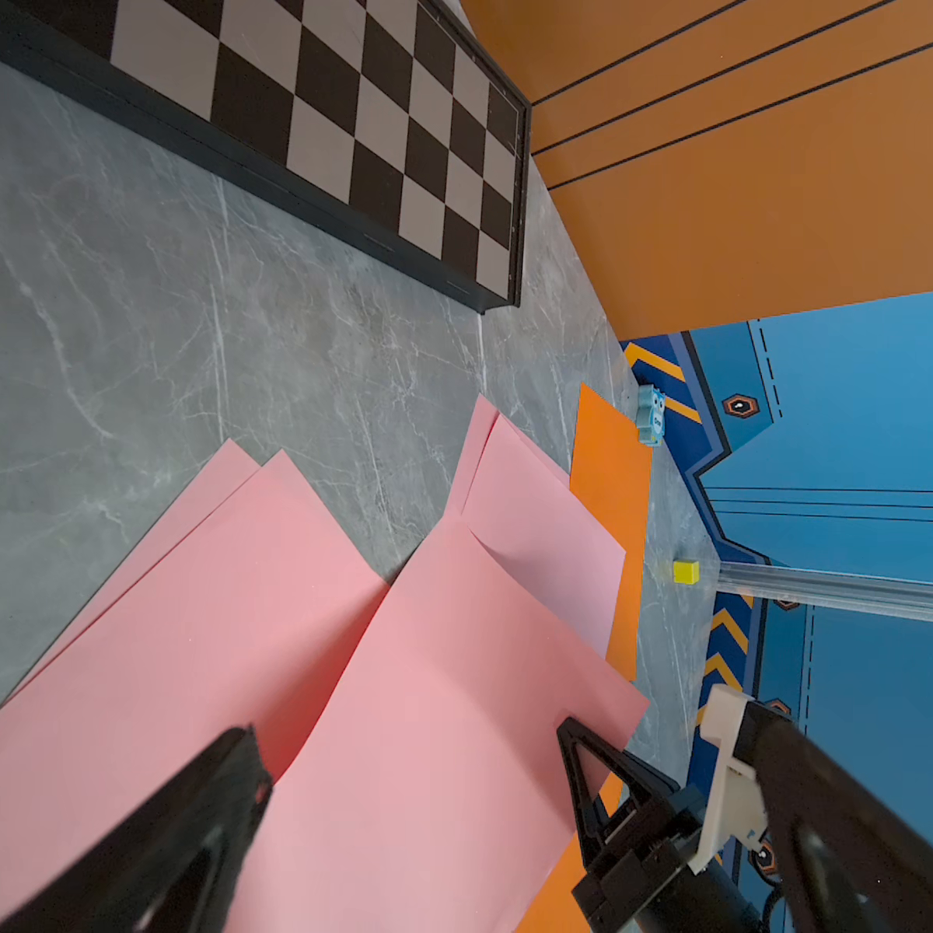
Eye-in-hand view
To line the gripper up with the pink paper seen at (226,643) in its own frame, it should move 0.15 metres left and 0.11 metres down.
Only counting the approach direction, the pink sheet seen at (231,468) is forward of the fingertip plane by 0.17 metres.
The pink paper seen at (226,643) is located 0.23 metres from the end effector's fingertips.
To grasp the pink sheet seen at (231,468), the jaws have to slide left.
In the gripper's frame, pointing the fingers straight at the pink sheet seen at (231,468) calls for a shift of 0.14 metres left and 0.04 metres down.
